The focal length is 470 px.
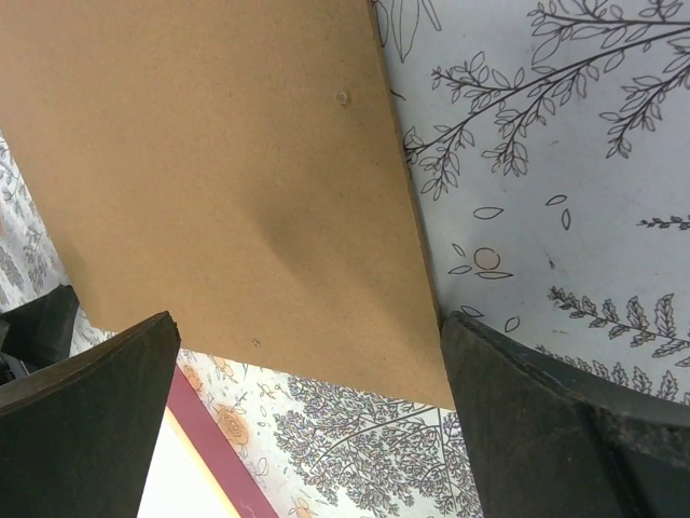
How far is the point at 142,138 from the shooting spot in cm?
21.2

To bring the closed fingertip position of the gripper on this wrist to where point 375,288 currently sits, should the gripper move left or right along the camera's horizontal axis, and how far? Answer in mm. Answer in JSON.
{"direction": "right", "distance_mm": 22}

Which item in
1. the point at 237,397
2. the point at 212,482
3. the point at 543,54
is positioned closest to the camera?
the point at 543,54

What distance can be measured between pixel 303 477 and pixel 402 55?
0.727 feet

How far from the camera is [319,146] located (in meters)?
0.153

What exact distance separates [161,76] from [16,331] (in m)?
0.276

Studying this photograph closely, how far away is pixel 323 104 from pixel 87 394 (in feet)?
0.342

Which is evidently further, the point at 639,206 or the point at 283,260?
the point at 283,260

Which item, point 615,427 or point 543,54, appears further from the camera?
point 543,54

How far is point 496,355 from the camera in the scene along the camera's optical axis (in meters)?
0.107

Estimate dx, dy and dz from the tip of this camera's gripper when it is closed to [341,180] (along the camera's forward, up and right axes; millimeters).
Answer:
(5, 46, 11)

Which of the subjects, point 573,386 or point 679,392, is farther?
point 679,392

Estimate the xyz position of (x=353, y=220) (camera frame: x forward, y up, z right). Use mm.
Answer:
(158, 13, 2)

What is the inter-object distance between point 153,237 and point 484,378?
0.193 meters

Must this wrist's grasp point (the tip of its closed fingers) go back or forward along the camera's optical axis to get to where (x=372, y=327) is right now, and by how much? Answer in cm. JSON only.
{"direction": "forward", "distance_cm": 2.6}

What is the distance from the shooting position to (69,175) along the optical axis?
0.276 meters

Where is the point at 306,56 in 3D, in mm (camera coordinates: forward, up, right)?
(142, 62, -12)

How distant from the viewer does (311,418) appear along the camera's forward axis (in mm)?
227

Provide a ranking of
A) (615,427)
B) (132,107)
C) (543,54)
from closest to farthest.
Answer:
(615,427)
(543,54)
(132,107)

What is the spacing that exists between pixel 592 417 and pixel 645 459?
0.45 inches

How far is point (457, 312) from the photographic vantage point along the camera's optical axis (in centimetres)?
14.3

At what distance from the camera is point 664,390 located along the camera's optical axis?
0.407 ft

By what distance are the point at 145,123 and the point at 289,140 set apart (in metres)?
0.088

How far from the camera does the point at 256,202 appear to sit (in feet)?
0.600

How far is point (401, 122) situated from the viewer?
0.136m

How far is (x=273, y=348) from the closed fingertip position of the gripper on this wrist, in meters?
0.078

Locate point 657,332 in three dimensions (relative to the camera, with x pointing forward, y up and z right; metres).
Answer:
(0.119, -0.018, 0.077)
